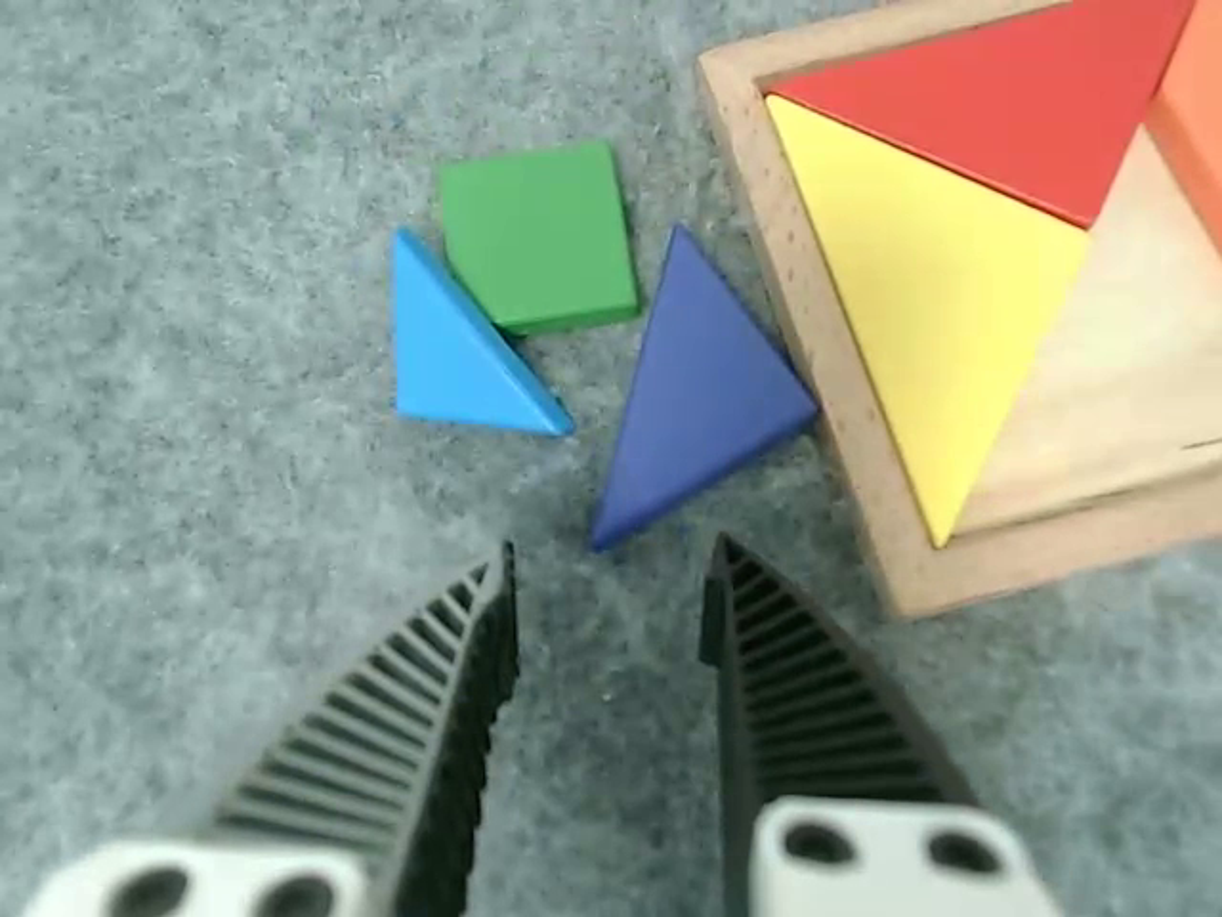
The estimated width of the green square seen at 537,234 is 4 cm.
